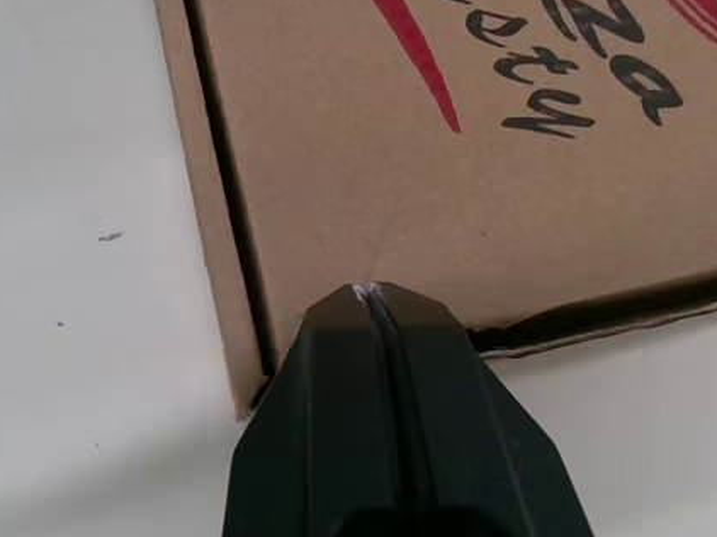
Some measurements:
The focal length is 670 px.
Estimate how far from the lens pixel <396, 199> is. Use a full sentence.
From the viewpoint of this photo, pixel <396, 199> is 107 mm away.
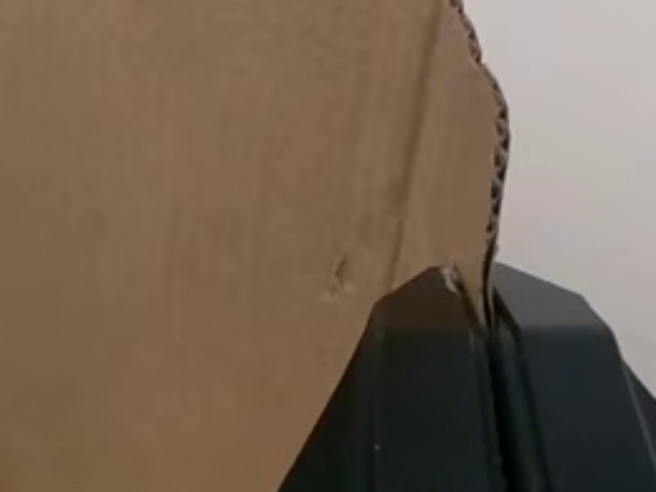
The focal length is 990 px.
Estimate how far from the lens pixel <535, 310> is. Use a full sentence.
From the viewpoint of this photo, pixel <535, 310> is 80 mm away.
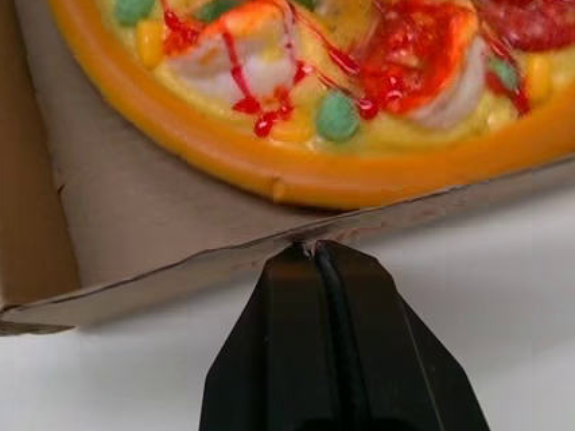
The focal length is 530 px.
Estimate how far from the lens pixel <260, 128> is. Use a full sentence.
From the viewpoint of this photo, pixel <260, 128> is 122 mm away.
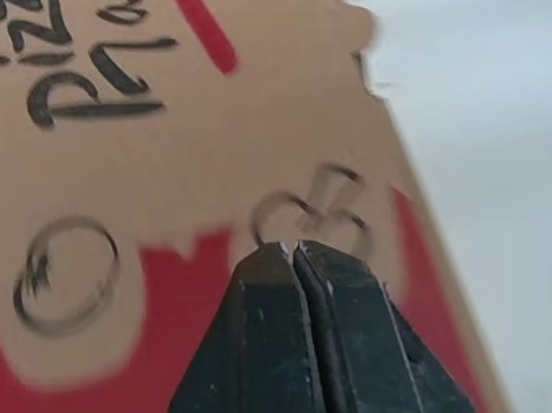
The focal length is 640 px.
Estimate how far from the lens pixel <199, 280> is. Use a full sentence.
From the viewpoint of this photo, pixel <199, 280> is 108 mm away.
